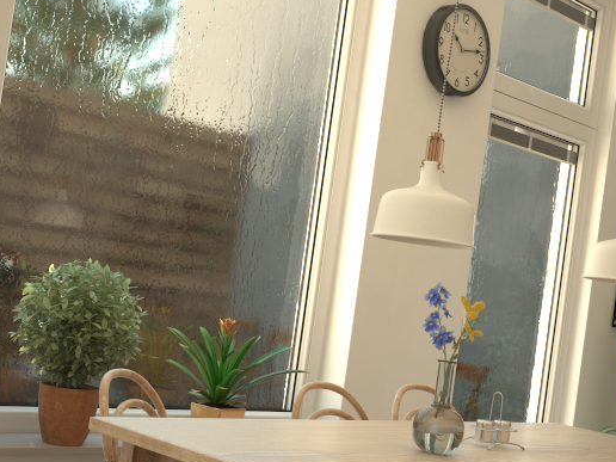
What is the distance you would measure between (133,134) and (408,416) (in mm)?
1292

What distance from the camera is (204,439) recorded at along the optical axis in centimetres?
214

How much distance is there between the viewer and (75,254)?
11.2 ft

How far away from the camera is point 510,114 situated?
4.80 metres

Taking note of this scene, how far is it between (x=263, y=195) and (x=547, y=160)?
1.75m

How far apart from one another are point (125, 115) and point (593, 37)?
2750 millimetres

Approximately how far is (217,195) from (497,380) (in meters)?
1.84

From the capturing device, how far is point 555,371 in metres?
5.18

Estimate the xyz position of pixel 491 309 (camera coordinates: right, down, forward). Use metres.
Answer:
(0.84, 0.36, 4.84)

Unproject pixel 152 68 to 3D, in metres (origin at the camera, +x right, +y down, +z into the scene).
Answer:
(-0.52, -0.54, 3.57)

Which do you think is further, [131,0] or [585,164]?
[585,164]

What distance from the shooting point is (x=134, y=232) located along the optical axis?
3558 millimetres

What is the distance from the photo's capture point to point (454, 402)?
4694mm

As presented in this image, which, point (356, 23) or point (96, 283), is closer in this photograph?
point (96, 283)

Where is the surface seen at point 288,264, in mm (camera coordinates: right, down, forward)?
(-74, 128, 4040)

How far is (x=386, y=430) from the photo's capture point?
268 centimetres

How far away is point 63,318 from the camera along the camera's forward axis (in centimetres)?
305

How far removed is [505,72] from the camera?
4809 mm

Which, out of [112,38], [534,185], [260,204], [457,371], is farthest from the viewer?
[534,185]

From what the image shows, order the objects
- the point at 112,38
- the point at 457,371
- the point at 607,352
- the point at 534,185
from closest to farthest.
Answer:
the point at 112,38 < the point at 457,371 < the point at 534,185 < the point at 607,352

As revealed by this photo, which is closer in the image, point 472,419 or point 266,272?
point 266,272

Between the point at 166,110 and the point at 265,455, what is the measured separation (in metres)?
1.83

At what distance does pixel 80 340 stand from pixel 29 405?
43cm
